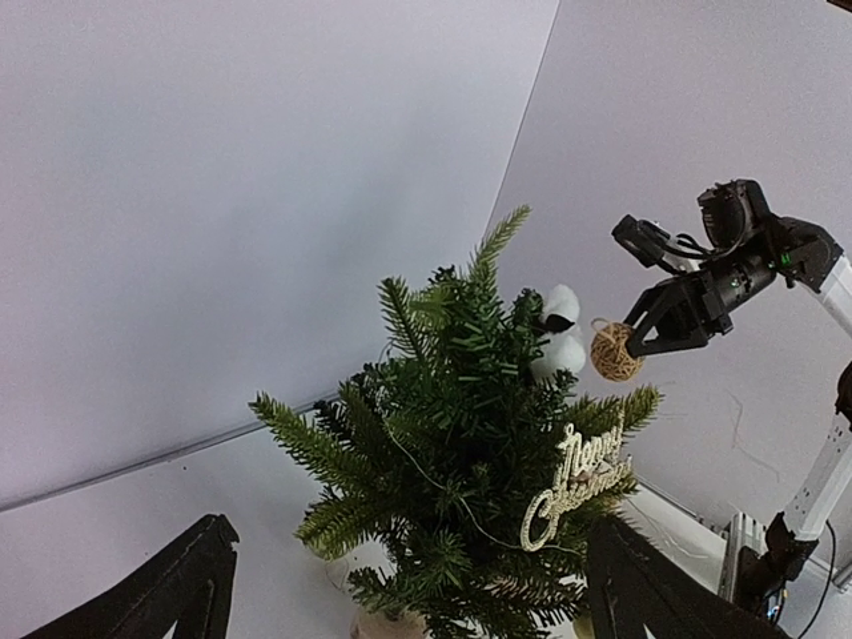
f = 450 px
Input: Viewing the camera frame through a mirror by mistake, on which side of the gripper would the fluffy white ornament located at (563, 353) seem to be, right or left?
Output: left
Input: A puck slides from the twine ball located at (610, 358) horizontally toward the right border of the image. Will it go over the image's central vertical line?
Output: no
Input: To make the fluffy white ornament as far from the camera as the twine ball, which way would the fluffy white ornament need to move, away from the camera or toward the camera?
Output: away from the camera
Input: If someone wrongly assumed the fluffy white ornament and the twine ball were equally far from the camera, would they overestimate or underestimate how big the twine ball is compared with the fluffy white ornament?
Output: underestimate
